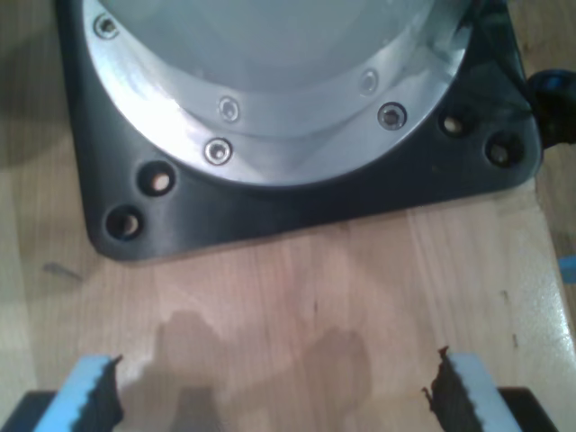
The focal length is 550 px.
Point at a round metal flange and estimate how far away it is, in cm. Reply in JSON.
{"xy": [315, 132], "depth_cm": 13.4}
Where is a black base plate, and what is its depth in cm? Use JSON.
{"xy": [436, 166], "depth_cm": 17.5}
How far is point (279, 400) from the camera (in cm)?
17.3
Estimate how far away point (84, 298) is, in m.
0.179
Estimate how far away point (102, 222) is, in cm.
17.7
